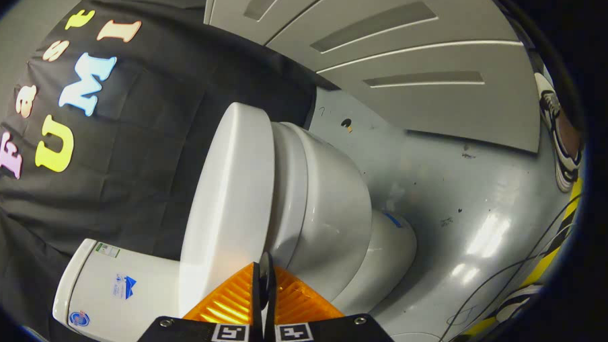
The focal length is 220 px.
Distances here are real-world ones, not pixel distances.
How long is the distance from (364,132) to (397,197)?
273mm

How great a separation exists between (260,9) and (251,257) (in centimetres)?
28.0

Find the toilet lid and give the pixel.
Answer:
(223,205)

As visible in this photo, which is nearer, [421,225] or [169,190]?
[421,225]

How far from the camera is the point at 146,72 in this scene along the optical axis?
0.725 m

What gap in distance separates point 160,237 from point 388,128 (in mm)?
1128

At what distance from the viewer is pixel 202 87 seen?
843 mm

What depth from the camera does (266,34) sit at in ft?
0.812

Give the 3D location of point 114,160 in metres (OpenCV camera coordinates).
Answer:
(-0.871, -0.063, 0.743)

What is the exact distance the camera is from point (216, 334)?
5.5cm

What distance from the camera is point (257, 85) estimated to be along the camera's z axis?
36.97 inches

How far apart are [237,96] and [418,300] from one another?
3.462ft

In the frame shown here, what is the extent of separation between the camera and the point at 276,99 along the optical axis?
0.985 metres

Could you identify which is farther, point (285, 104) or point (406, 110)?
point (285, 104)

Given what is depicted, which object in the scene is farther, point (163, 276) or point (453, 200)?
point (453, 200)

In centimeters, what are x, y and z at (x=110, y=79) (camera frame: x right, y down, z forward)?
(-89.2, -52.3, 65.5)

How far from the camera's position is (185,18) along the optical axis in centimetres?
69.2

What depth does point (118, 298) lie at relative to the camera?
0.722 feet
